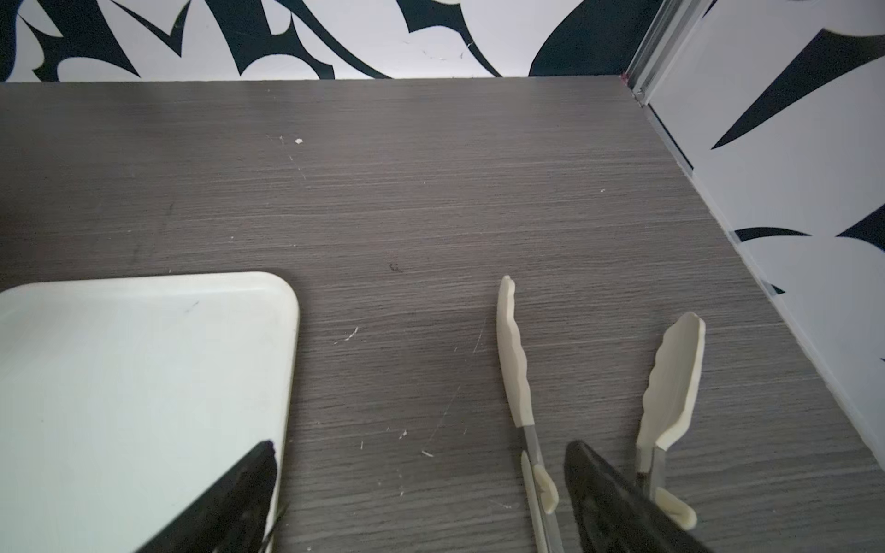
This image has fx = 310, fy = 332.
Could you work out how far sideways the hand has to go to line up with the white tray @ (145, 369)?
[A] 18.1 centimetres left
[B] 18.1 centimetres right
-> A
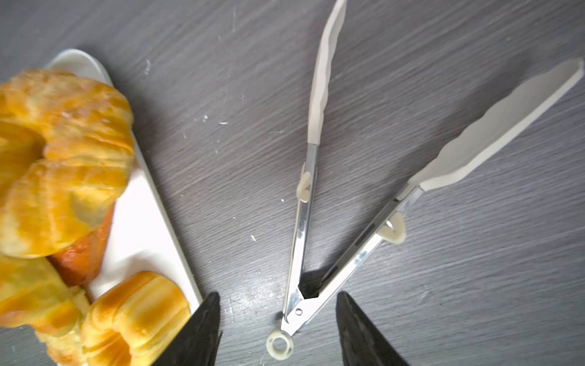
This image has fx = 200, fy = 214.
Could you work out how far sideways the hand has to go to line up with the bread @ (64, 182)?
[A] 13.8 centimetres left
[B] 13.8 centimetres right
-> A
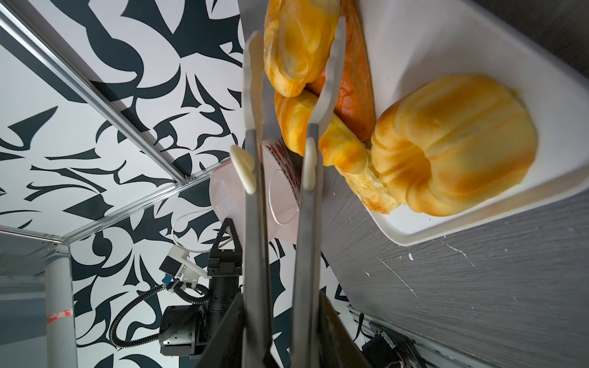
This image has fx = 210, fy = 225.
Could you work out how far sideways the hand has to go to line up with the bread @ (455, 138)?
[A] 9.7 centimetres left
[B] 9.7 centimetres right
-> B
